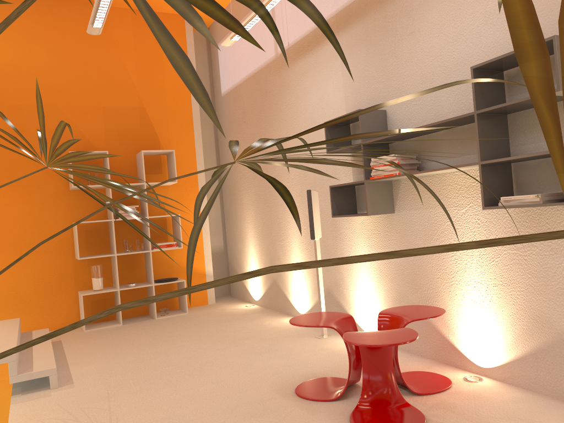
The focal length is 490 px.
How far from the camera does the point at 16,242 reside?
5.47 metres

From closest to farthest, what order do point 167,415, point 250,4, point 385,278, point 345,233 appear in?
point 250,4, point 167,415, point 385,278, point 345,233

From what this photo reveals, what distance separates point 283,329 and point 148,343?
1.29 metres

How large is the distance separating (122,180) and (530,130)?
4723 millimetres

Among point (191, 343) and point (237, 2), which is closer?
point (191, 343)

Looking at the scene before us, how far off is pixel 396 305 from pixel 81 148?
4.13m

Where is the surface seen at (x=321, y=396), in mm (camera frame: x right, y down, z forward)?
(236, 1113, 2932)

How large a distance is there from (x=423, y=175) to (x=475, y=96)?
77 centimetres

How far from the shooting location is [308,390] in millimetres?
3058

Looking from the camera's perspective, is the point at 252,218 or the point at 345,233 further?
the point at 252,218

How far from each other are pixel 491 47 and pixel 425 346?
6.73 ft

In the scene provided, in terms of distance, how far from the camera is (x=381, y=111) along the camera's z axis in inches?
145

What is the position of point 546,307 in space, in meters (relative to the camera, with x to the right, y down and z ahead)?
(1.44, 0.52, 2.67)

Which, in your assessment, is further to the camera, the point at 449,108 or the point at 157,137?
the point at 157,137

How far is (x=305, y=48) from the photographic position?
4.68 meters

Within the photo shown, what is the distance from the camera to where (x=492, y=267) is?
2960 millimetres

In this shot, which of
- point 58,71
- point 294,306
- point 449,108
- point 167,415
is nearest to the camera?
point 167,415

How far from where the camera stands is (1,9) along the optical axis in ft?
18.0

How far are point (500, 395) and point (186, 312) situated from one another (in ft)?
13.1

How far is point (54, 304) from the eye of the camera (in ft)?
18.4

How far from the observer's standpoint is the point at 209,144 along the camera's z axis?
7.08m

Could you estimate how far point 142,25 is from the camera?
20.4 ft

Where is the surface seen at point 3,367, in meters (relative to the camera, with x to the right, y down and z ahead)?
(-3.06, 1.71, 5.36)
